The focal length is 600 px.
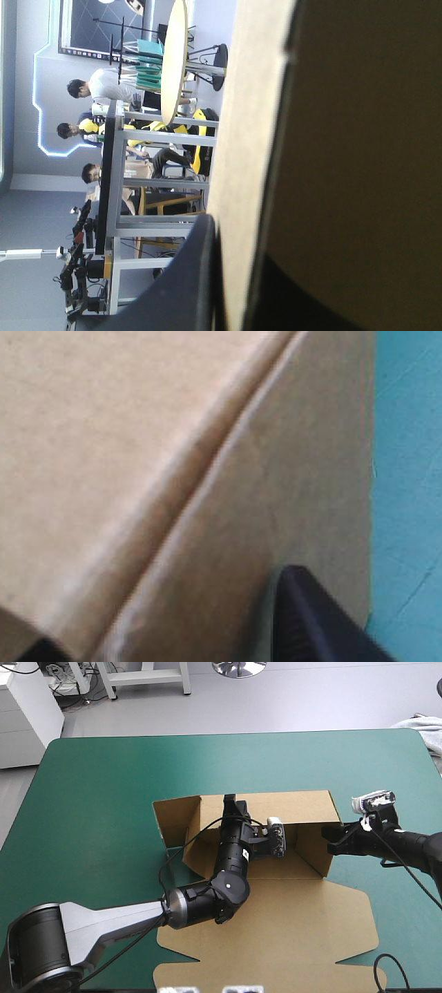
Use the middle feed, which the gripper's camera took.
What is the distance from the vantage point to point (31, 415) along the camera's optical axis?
0.09m

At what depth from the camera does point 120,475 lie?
0.08 metres

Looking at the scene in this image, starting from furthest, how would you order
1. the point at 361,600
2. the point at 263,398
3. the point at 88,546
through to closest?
the point at 361,600
the point at 263,398
the point at 88,546

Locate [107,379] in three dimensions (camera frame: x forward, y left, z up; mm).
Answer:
(90, 17, 18)

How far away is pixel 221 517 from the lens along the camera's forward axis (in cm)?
8.7

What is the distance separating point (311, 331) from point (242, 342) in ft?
0.05

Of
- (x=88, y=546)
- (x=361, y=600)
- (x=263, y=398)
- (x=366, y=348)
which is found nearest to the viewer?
(x=88, y=546)

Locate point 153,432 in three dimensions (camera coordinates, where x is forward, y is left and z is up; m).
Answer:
(0.081, 0.009, 0.009)

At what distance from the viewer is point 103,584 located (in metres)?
0.07

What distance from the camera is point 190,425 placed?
80 millimetres

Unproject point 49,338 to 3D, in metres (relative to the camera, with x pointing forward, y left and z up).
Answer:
(0.099, 0.029, 0.026)

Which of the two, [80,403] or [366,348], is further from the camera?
[366,348]

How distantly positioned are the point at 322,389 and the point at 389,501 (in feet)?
0.56

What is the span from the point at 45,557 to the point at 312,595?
0.167ft

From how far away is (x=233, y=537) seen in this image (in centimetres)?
9.3

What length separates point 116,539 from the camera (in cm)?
7.1

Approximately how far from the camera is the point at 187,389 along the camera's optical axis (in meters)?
0.09

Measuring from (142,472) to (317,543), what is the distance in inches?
2.89

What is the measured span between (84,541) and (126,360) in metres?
0.03

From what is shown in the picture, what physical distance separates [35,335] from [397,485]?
0.685 ft

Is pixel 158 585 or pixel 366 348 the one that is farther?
pixel 366 348

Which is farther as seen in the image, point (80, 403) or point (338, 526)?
point (338, 526)

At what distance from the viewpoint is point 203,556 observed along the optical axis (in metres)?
0.09
